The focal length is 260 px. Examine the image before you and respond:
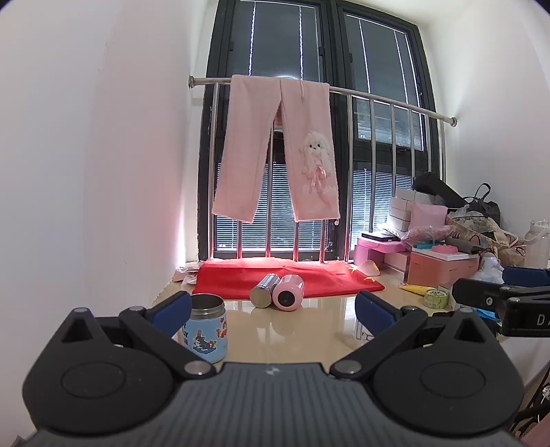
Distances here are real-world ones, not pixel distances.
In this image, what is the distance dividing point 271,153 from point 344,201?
1.389 ft

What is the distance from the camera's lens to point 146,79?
0.520 m

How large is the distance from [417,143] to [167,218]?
1.402 metres

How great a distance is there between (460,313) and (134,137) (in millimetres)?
651

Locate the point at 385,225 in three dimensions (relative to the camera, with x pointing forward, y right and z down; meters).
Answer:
(1.218, 0.560, -0.021)

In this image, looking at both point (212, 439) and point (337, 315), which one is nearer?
point (212, 439)

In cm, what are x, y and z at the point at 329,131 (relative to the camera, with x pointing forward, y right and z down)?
(108.5, 24.6, -44.3)

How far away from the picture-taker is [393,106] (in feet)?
3.844

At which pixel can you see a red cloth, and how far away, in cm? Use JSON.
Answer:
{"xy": [240, 281], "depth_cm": 86.0}

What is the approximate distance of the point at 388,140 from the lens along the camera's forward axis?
1.248 meters

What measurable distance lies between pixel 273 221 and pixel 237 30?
1.127 m

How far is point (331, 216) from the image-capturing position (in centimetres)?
108.8

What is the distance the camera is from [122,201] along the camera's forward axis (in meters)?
0.487

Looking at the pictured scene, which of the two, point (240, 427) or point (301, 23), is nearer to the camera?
point (240, 427)

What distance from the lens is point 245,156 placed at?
1.040 metres

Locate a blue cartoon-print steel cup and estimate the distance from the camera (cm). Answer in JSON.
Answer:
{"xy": [207, 333], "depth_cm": 38.9}

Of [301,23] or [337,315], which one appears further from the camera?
[301,23]

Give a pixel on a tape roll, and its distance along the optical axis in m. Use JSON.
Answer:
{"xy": [437, 297], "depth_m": 0.625}

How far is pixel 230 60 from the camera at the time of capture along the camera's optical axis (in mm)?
1162

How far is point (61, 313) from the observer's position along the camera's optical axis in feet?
0.822
